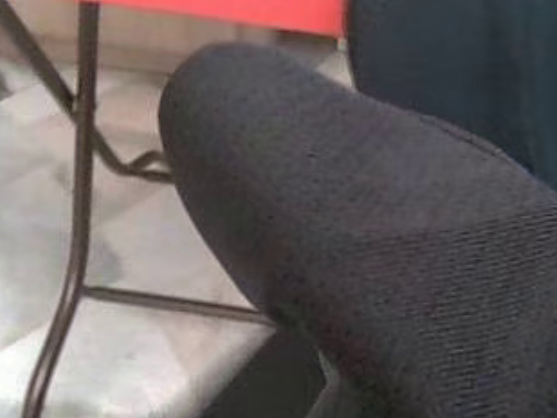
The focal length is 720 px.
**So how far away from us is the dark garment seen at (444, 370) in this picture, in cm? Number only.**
5.6

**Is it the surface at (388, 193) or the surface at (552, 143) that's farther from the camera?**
surface at (552, 143)

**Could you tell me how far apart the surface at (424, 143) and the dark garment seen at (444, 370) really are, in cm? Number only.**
2.9

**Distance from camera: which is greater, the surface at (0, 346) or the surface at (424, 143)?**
surface at (0, 346)

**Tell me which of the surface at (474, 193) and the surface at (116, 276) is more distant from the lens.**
surface at (116, 276)

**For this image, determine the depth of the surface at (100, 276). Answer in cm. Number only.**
108.6

